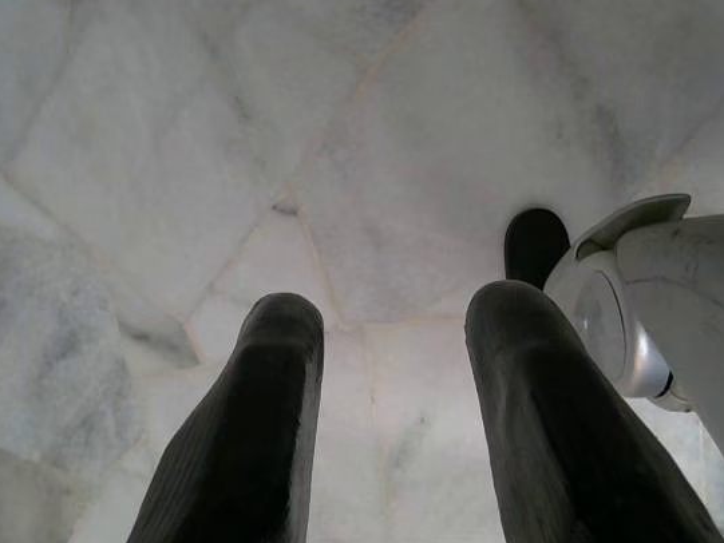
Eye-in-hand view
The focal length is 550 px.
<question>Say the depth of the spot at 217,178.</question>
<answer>It's roughly 25.8 in from the lens.</answer>
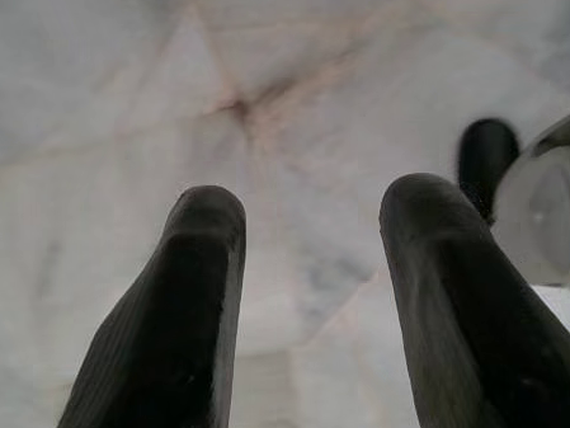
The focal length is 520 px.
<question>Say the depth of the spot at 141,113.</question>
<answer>It's roughly 25.5 in from the lens.</answer>
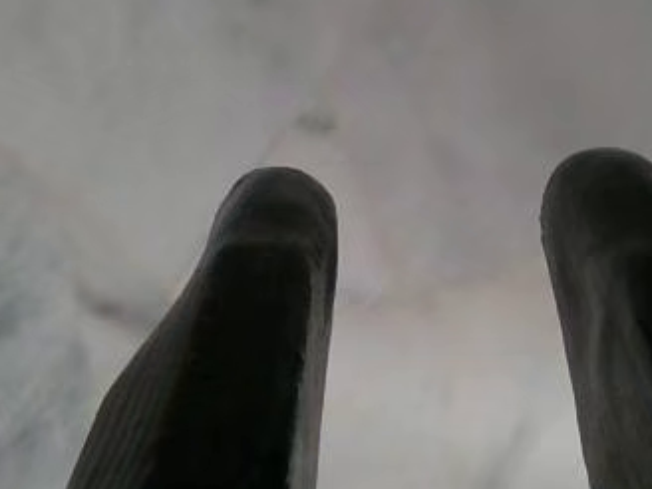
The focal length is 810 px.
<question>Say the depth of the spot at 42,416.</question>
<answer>It's roughly 30.9 in from the lens.</answer>
